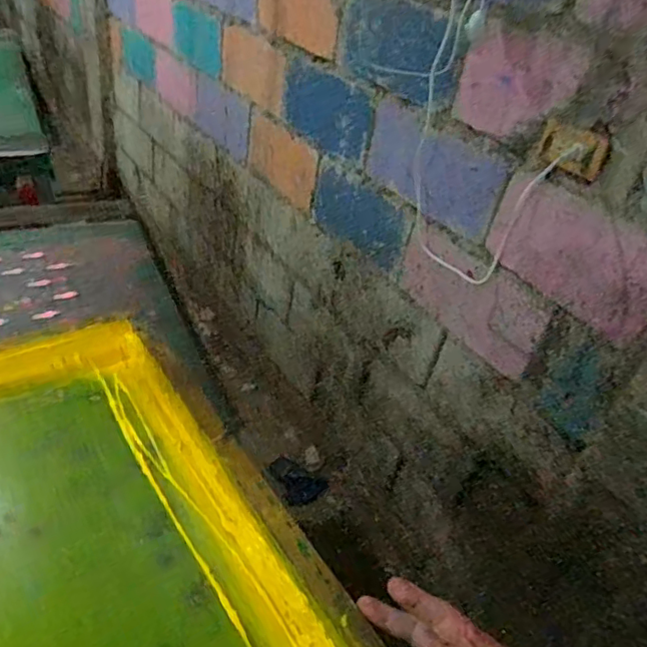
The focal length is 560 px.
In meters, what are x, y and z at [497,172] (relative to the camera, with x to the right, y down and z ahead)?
(0.355, -0.308, 1.143)

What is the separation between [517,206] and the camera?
108.8 cm

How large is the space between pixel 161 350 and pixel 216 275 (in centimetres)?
166.7

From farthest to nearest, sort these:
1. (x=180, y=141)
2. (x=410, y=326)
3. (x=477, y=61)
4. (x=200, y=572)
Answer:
(x=180, y=141), (x=410, y=326), (x=477, y=61), (x=200, y=572)

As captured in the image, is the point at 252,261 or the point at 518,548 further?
the point at 252,261

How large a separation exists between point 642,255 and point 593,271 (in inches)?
3.98

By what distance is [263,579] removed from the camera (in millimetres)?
526

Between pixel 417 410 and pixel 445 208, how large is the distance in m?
0.546

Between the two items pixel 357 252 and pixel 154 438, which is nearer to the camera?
pixel 154 438

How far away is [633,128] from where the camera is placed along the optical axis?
91.0 centimetres

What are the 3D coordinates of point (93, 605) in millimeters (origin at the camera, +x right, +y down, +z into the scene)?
(-207, 254, 504)

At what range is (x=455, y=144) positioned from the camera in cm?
122.9

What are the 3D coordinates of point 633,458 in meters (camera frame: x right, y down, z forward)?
(0.545, 0.237, 0.983)

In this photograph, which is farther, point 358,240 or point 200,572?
point 358,240

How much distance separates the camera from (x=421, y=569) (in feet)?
5.232

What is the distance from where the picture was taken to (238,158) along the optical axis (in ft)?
6.760

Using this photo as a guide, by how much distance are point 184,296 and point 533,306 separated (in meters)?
1.862

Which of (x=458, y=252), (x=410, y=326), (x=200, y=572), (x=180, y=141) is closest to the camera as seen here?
(x=200, y=572)

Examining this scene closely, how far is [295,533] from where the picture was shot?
52.8 centimetres

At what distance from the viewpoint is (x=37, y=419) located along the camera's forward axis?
668 mm

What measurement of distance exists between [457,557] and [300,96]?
54.73 inches

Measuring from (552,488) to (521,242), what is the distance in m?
0.496

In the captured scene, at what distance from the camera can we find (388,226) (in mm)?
1454
